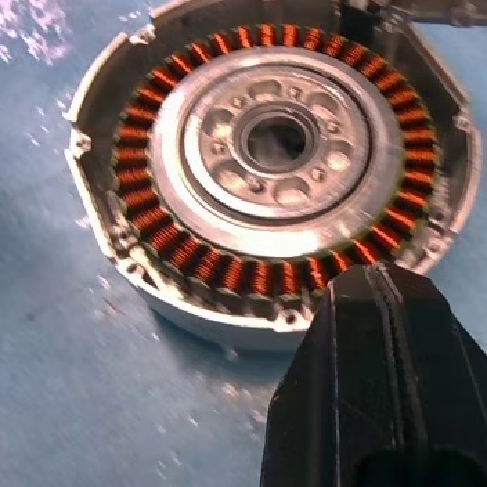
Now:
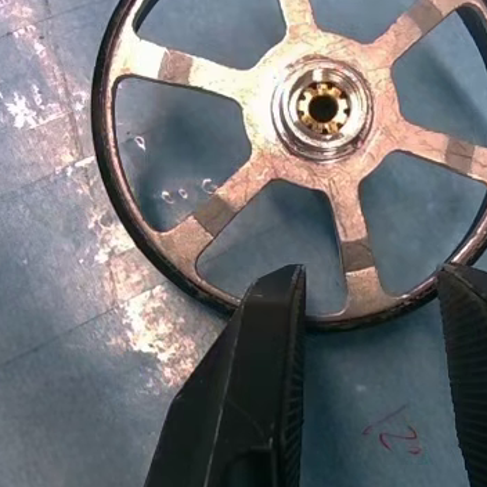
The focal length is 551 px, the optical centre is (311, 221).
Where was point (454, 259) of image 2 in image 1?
on the gripper
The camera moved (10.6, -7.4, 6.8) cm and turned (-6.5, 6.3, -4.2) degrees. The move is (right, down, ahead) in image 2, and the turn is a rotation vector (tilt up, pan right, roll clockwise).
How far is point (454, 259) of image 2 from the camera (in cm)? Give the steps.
In image 1: it moves with the camera, so can't triangulate
Estimated depth ≈ 10.2 cm
